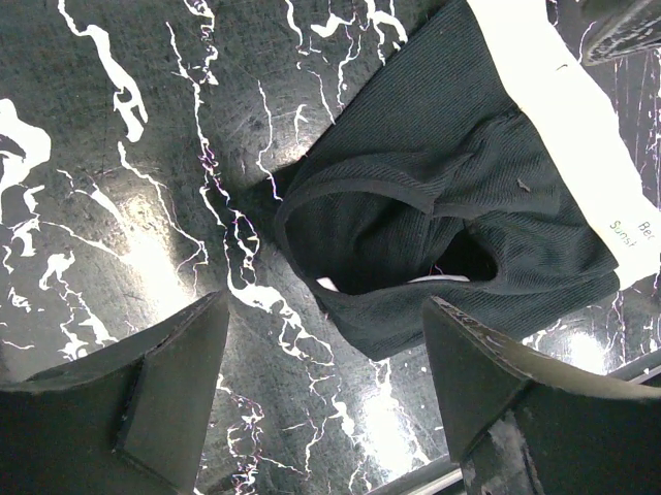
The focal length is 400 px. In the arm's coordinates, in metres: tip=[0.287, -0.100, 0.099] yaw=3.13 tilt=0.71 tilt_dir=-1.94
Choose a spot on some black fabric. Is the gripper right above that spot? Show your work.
Black fabric: at (432, 170)
Where the gripper would land: (293, 264)
Error right in the picture ≈ 0.074 m
Error up in the picture ≈ 0.049 m
Picture right, in the arm's axes = (cos(yaw), sin(yaw)) = (cos(3.13), sin(3.13)) = (-1.000, 0.012)
Picture up, in the arm's axes = (-sin(yaw), cos(yaw)) = (-0.012, -1.000)
Move = error right * picture right + error up * picture up = 0.074 * (-1.000, 0.012) + 0.049 * (-0.012, -1.000) = (-0.075, -0.048) m
Target = tip + move = (0.287, -0.100) + (-0.075, -0.048) = (0.212, -0.148) m
Length of the move = sqrt((-0.075)^2 + (-0.048)^2) = 0.089 m
Lined up (within 0.02 m)? 0.089 >= 0.02, so no
